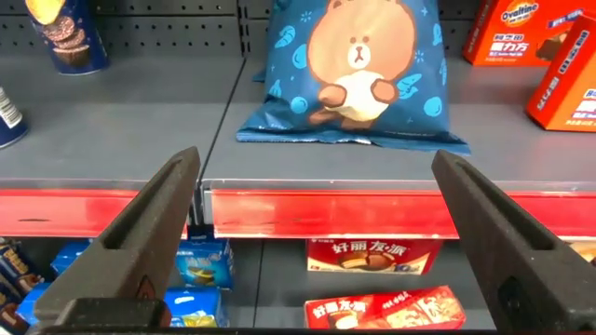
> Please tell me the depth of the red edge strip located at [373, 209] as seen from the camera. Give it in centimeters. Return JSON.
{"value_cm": 25.6}
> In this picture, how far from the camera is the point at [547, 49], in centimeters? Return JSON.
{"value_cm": 44.7}
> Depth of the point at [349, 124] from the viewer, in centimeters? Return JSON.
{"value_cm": 30.1}
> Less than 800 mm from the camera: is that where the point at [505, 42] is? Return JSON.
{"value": true}
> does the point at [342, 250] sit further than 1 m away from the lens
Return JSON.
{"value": false}
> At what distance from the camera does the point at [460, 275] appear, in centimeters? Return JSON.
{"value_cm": 66.4}
